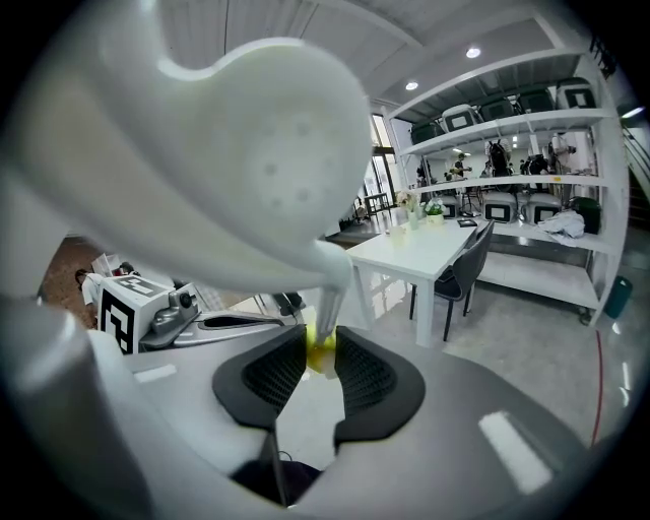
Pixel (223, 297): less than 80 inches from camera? yes
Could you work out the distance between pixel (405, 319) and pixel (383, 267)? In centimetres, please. 85.7
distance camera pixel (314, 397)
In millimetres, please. 754
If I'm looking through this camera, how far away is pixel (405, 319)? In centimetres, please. 121.3
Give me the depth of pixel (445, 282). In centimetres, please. 85.1
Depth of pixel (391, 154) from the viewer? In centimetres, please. 549.6
